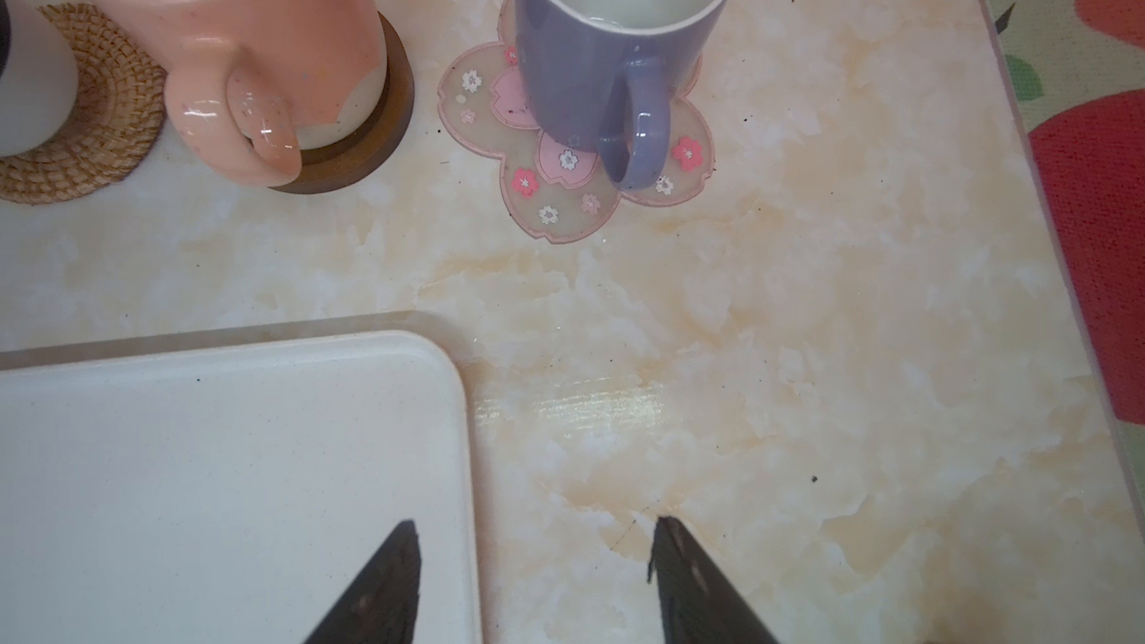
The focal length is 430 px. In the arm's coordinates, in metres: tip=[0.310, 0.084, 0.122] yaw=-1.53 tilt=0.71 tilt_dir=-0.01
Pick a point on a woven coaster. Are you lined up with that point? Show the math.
Woven coaster: at (104, 137)
Going straight down, the gripper lands at: (524, 482)
Error right in the image ≈ -0.221 m
Error up in the image ≈ 0.157 m
Image right, in the arm's axes = (cos(yaw), sin(yaw)) = (cos(-1.53), sin(-1.53)) = (0.041, -0.999)
Image up, in the arm's axes = (-sin(yaw), cos(yaw)) = (0.999, 0.041)
Move = error right * image right + error up * image up = -0.221 * (0.041, -0.999) + 0.157 * (0.999, 0.041) = (0.148, 0.227) m
New position = tip + move = (0.310, 0.084) + (0.148, 0.227) = (0.458, 0.311) m
Distance to move = sqrt(0.148^2 + 0.227^2) = 0.271 m
Lined up (within 0.02 m)? 0.271 >= 0.02, so no
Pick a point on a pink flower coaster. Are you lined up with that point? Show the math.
Pink flower coaster: at (561, 196)
Going straight down, the gripper lands at: (524, 482)
Error right in the image ≈ 0.019 m
Error up in the image ≈ 0.135 m
Image right, in the arm's axes = (cos(yaw), sin(yaw)) = (cos(-1.53), sin(-1.53)) = (0.041, -0.999)
Image up, in the arm's axes = (-sin(yaw), cos(yaw)) = (0.999, 0.041)
Move = error right * image right + error up * image up = 0.019 * (0.041, -0.999) + 0.135 * (0.999, 0.041) = (0.136, -0.013) m
New position = tip + move = (0.310, 0.084) + (0.136, -0.013) = (0.446, 0.071) m
Distance to move = sqrt(0.136^2 + (-0.013)^2) = 0.137 m
Lined up (within 0.02 m)? 0.137 >= 0.02, so no
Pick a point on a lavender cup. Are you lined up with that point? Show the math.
Lavender cup: at (600, 76)
Going straight down, the gripper lands at: (524, 482)
Error right in the image ≈ 0.027 m
Error up in the image ≈ 0.147 m
Image right, in the arm's axes = (cos(yaw), sin(yaw)) = (cos(-1.53), sin(-1.53)) = (0.041, -0.999)
Image up, in the arm's axes = (-sin(yaw), cos(yaw)) = (0.999, 0.041)
Move = error right * image right + error up * image up = 0.027 * (0.041, -0.999) + 0.147 * (0.999, 0.041) = (0.148, -0.021) m
New position = tip + move = (0.310, 0.084) + (0.148, -0.021) = (0.458, 0.063) m
Distance to move = sqrt(0.148^2 + (-0.021)^2) = 0.149 m
Lined up (within 0.02 m)? 0.149 >= 0.02, so no
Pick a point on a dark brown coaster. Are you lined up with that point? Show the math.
Dark brown coaster: at (339, 164)
Going straight down, the gripper lands at: (524, 482)
Error right in the image ≈ -0.095 m
Error up in the image ≈ 0.143 m
Image right, in the arm's axes = (cos(yaw), sin(yaw)) = (cos(-1.53), sin(-1.53)) = (0.041, -0.999)
Image up, in the arm's axes = (-sin(yaw), cos(yaw)) = (0.999, 0.041)
Move = error right * image right + error up * image up = -0.095 * (0.041, -0.999) + 0.143 * (0.999, 0.041) = (0.139, 0.101) m
New position = tip + move = (0.310, 0.084) + (0.139, 0.101) = (0.449, 0.185) m
Distance to move = sqrt(0.139^2 + 0.101^2) = 0.172 m
Lined up (within 0.02 m)? 0.172 >= 0.02, so no
